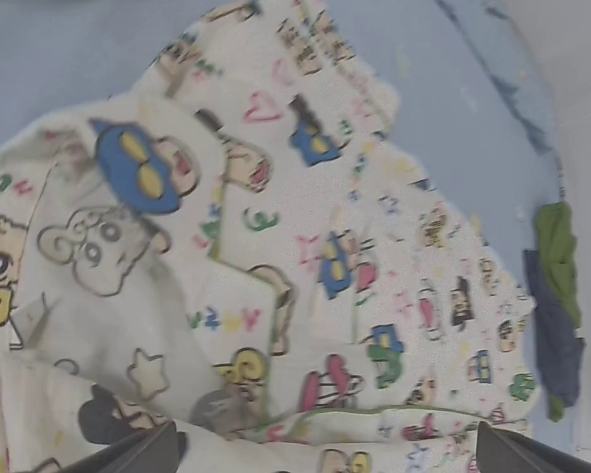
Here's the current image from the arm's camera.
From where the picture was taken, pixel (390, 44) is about 357 mm away.
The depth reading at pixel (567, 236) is 585 mm.
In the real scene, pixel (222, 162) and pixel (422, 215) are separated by 196 mm, point to point.
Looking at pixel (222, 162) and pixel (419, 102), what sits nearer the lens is pixel (222, 162).
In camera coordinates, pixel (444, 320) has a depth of 288 mm.
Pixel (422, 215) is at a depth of 291 mm.
